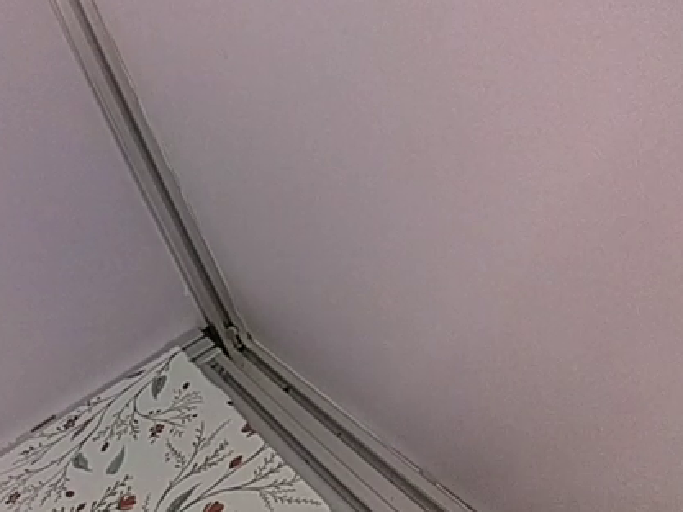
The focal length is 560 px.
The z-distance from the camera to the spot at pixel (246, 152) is 33 cm.
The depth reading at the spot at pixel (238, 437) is 38 cm.
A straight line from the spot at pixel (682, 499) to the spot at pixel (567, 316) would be 8 cm long.
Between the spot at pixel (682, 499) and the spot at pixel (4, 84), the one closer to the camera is the spot at pixel (682, 499).
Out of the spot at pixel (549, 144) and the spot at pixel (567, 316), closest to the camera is the spot at pixel (549, 144).
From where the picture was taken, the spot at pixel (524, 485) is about 24 cm away.
